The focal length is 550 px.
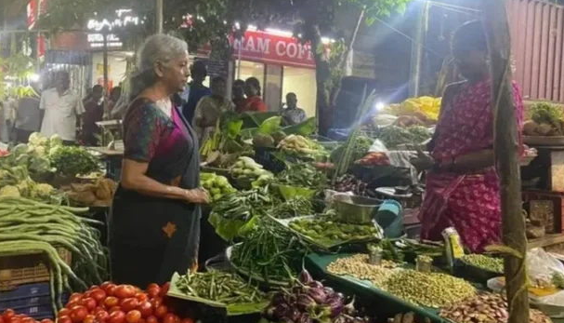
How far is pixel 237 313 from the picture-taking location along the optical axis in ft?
8.55

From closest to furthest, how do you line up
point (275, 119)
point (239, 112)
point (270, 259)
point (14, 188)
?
point (270, 259) < point (14, 188) < point (275, 119) < point (239, 112)

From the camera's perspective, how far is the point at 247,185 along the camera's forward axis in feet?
18.4

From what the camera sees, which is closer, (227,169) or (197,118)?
(227,169)

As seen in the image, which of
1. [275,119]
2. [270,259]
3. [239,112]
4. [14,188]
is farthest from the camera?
[239,112]

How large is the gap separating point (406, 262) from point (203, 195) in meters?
1.19

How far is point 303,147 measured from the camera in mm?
5815

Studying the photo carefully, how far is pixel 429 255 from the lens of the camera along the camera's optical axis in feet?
9.55

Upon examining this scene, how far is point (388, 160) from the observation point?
4.75 m

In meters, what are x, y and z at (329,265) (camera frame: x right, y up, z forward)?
(0.25, -0.54, 2.87)

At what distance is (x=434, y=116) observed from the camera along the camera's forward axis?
6.29m

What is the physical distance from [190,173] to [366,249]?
1.10 m

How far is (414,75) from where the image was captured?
9.37m

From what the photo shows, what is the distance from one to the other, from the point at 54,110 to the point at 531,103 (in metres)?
7.27

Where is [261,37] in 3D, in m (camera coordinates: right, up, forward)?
(-0.53, 3.18, 14.09)

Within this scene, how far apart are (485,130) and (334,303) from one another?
1335 mm

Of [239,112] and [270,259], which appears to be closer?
[270,259]

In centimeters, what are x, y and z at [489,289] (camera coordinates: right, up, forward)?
(92, -57, 249)

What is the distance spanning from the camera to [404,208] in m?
4.43

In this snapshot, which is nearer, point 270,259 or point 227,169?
point 270,259

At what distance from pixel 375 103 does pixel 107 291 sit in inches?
233

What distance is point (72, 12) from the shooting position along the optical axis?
805cm

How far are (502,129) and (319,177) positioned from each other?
3.82 meters
